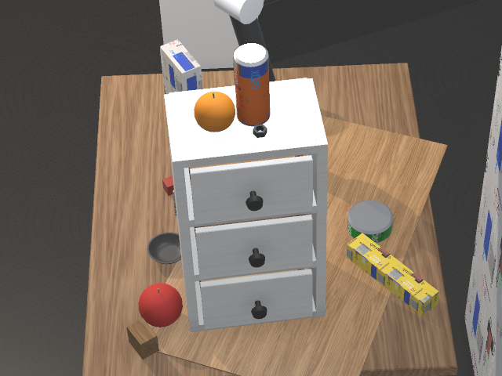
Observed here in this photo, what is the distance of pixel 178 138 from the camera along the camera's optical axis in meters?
2.143

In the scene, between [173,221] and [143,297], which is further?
[173,221]

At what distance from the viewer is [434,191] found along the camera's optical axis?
12.739 feet

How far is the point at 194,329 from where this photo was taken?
7.947 feet

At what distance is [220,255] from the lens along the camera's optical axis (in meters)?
2.268

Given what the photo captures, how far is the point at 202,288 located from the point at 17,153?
1839mm

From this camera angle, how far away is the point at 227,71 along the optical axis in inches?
114.05

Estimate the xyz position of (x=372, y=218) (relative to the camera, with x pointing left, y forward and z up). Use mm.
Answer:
(-227, 2552, -56)

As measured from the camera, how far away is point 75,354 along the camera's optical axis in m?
3.533

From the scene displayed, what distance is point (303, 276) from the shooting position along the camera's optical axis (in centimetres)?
233.6

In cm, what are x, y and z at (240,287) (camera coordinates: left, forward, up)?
(1.8, 233.6, -17.1)

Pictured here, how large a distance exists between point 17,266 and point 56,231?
158mm

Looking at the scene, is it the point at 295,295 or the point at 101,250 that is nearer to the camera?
the point at 295,295

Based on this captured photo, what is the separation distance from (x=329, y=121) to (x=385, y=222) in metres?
0.323

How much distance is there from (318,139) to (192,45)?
210.7 cm

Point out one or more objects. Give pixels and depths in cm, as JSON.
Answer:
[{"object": "can", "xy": [370, 220], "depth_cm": 254.8}, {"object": "box", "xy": [392, 274], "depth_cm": 245.4}]

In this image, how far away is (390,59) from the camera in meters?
4.268
